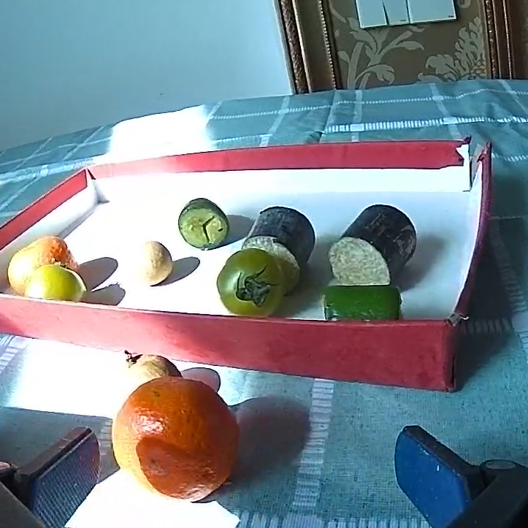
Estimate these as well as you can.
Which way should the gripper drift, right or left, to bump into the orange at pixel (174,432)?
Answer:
left
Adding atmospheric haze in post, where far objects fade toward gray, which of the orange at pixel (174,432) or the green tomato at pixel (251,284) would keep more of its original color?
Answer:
the orange
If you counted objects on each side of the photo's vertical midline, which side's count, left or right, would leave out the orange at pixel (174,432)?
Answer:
right
